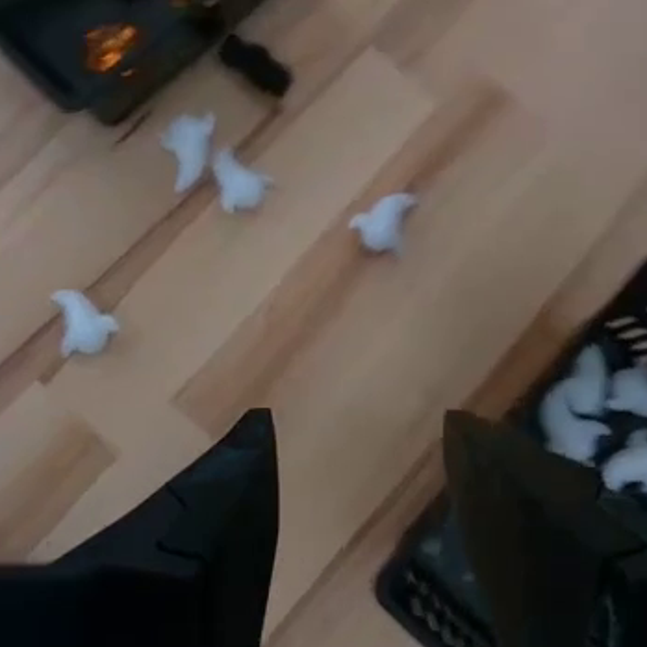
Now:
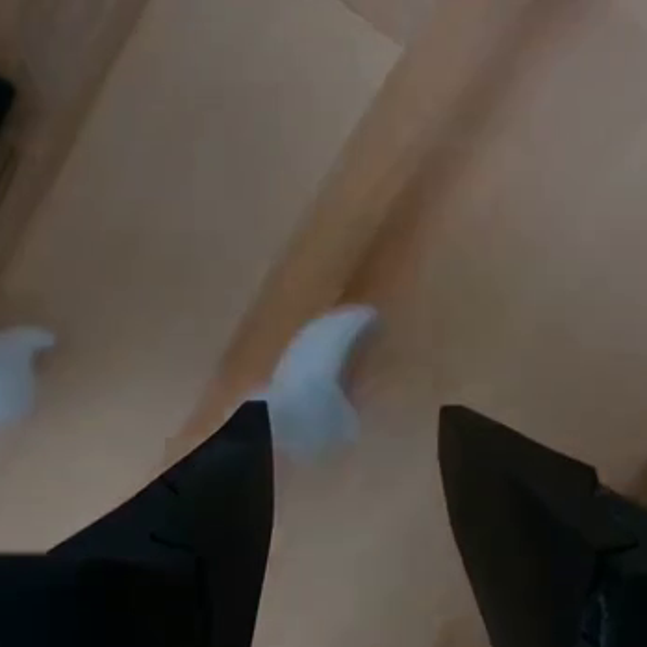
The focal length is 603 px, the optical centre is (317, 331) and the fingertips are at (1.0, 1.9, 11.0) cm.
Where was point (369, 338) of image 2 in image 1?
[413, 209]
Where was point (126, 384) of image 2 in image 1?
[302, 206]
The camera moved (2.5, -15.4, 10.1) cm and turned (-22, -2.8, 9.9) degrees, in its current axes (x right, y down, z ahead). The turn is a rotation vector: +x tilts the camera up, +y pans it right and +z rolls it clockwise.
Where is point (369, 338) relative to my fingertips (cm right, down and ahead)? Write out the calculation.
Same point in image 1: (413, 209)
Lens distortion: small
Without the rotation = (413, 209) rotated by (22, 2.8, -9.9) degrees = (414, -91)
Parallax in y = -91 - 338 = -429 px
Pixels from centre = -91 - 331 = -422 px
Depth = (focal length * move down - pixels from centre * move ahead) / parallax = (603 * (-15.4) - (-422) * 10.1) / (-429) = (-9286.2 - (-4262.2)) / (-429) = -5024 / (-429) = 11.7 cm
Right of the camera = (x - centre x) * depth / focal length = (369 - 317) * 11.7 / 603 = 1.0 cm
Down from the camera = (y - centre y) * depth / focal length = (338 - 331) * 11.7 / 603 = 0.1 cm
Offset = (right, down, depth) - fingertips = (1.0, 0.1, 11.7) - (1.0, 1.9, 11.0) = (0.0, -1.8, 0.7) cm
Between the fingers? maybe
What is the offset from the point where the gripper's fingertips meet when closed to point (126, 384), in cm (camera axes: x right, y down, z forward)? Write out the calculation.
Same point in image 1: (302, 206)
Lens distortion: small
Without the rotation = (302, 206) rotated by (22, 2.8, -9.9) degrees = (284, -67)
Parallax in y = -67 - 384 = -451 px
Pixels from centre = -67 - 331 = -398 px
Depth = (focal length * move down - pixels from centre * move ahead) / parallax = (603 * (-15.4) - (-398) * 10.1) / (-451) = (-9286.2 - (-4019.8)) / (-451) = -5266.4 / (-451) = 11.7 cm
Right of the camera = (x - centre x) * depth / focal length = (126 - 317) * 11.7 / 603 = -3.7 cm
Down from the camera = (y - centre y) * depth / focal length = (384 - 331) * 11.7 / 603 = 1.0 cm
Offset = (right, down, depth) - fingertips = (-3.7, 1.0, 11.7) - (1.0, 1.9, 11.0) = (-4.7, -0.9, 0.7) cm
Between the fingers? maybe
